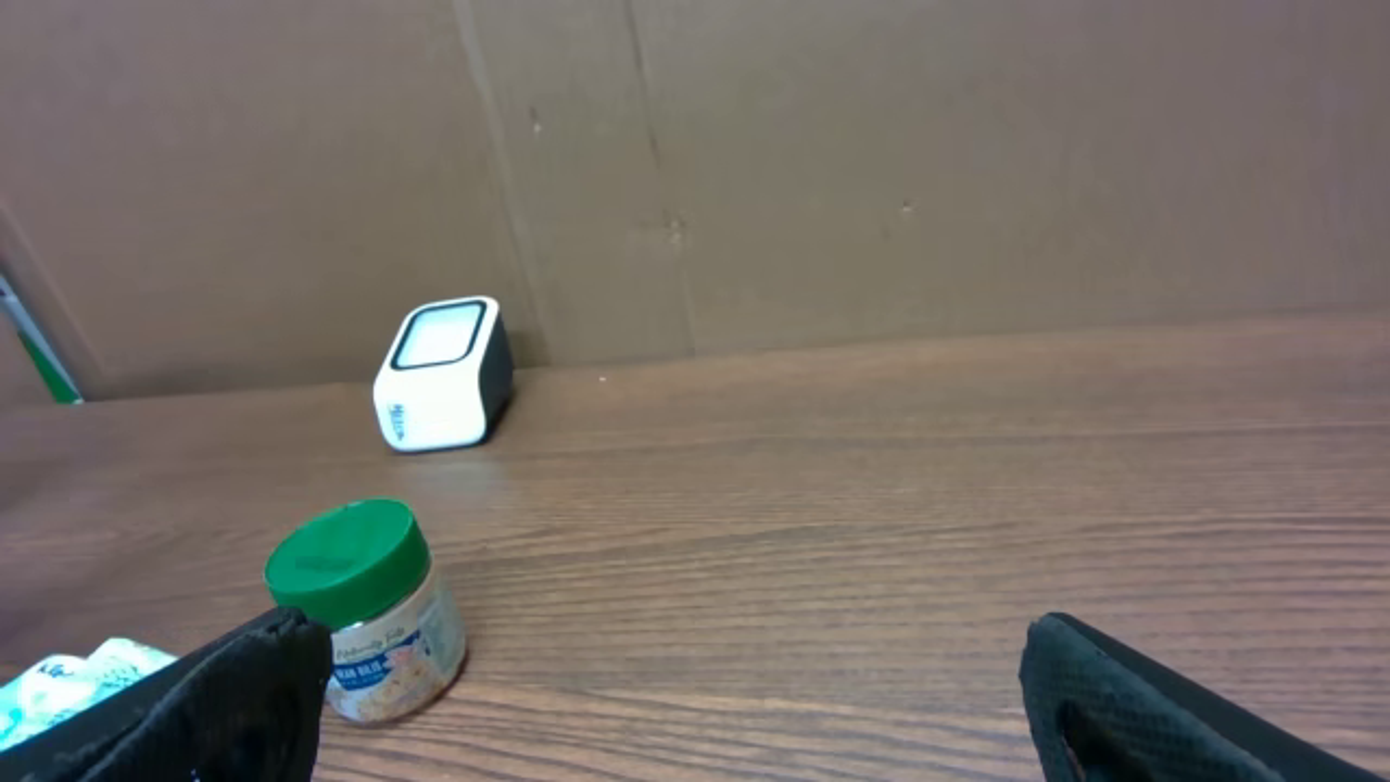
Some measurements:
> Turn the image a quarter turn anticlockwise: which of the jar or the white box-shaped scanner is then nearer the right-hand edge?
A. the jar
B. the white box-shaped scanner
A. the jar
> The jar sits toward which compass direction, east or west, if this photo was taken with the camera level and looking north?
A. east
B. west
B. west
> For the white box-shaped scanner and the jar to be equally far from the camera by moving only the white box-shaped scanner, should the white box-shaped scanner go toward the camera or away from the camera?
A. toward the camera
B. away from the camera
A. toward the camera
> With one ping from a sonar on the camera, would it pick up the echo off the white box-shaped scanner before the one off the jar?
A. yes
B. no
B. no
